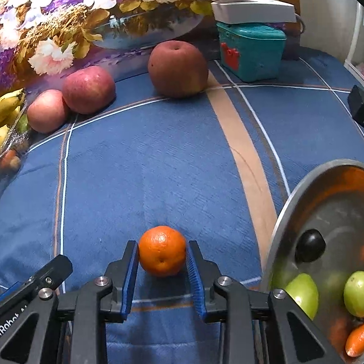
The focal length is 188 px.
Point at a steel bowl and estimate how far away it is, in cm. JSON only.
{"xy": [283, 220], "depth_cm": 11.3}
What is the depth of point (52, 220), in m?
0.195
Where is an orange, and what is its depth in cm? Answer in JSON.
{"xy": [162, 251], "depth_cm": 11.7}
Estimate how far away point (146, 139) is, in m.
0.201
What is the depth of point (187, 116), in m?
0.200
